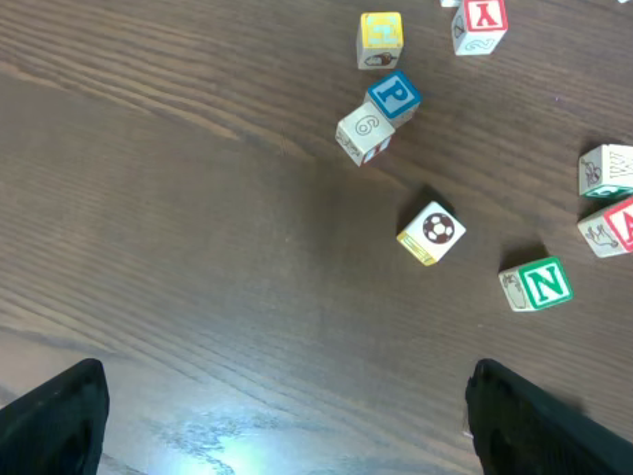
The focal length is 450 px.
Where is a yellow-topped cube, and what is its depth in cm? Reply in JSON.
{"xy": [379, 40], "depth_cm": 33.2}
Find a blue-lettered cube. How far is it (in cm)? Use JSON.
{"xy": [392, 95], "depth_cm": 32.2}
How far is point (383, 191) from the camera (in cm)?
33.9
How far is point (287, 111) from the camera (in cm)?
35.6
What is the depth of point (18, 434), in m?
0.068
